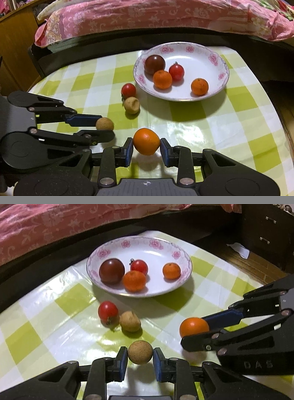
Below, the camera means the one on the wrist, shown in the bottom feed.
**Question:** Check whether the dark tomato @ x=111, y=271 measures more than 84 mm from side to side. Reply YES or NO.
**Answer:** NO

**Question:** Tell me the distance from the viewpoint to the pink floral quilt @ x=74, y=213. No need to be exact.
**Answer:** About 256 mm from the camera.

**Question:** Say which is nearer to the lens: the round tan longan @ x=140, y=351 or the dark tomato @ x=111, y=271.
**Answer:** The round tan longan, I think.

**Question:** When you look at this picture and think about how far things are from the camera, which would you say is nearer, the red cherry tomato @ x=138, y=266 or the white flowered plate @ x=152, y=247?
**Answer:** Pretty sure it's the red cherry tomato.

